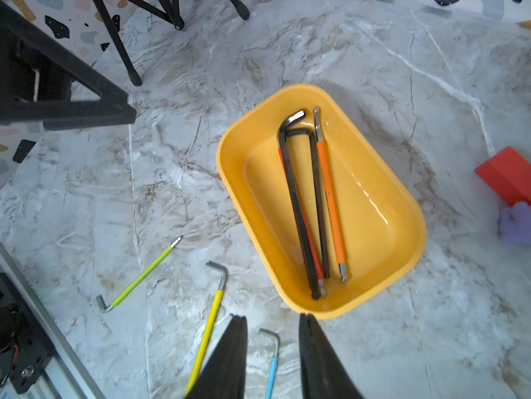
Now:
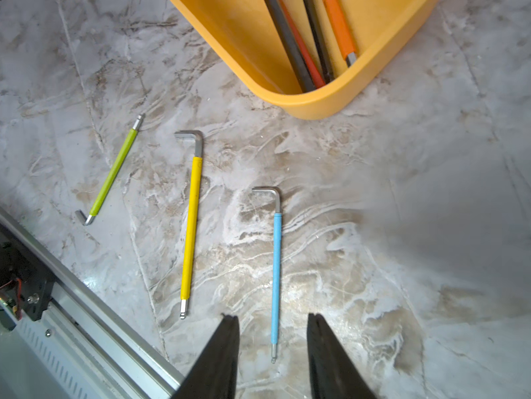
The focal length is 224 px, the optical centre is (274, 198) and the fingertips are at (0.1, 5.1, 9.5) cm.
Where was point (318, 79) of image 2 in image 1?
[320, 275]
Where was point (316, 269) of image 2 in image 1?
out of view
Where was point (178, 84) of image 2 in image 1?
[216, 224]
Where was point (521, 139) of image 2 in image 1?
[435, 355]
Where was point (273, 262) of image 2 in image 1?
[265, 396]
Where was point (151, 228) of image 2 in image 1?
[166, 334]
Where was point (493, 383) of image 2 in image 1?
out of view
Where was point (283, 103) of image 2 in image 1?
[298, 307]
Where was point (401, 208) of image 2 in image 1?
[361, 380]
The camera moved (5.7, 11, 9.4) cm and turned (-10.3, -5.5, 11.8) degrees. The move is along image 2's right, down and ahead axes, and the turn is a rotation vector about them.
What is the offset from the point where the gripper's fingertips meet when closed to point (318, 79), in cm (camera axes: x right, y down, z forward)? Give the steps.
In image 1: (320, 275)
Lens distortion: small, but non-square pixels can throw off triangulation
Depth by eye ≈ 18.1 cm
Right of the camera ≈ 3.6 cm
Down from the camera ≈ -8.9 cm
From the fingertips = (right, down, depth) - fingertips = (3.6, -8.9, 18.1) - (0.1, 5.1, 9.5) = (3.5, -14.0, 8.6) cm
Is that point where the fingertips would close? no
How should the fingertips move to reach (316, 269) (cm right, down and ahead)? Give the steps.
In image 1: out of view, so can't triangulate
Depth by eye ≈ 19.3 cm
Right of the camera ≈ 3.7 cm
Down from the camera ≈ 5.7 cm
From the fingertips = (right, down, depth) - fingertips = (3.7, 5.7, 19.3) - (0.1, 5.1, 9.5) = (3.6, 0.6, 9.8) cm
Is that point where the fingertips would close? no
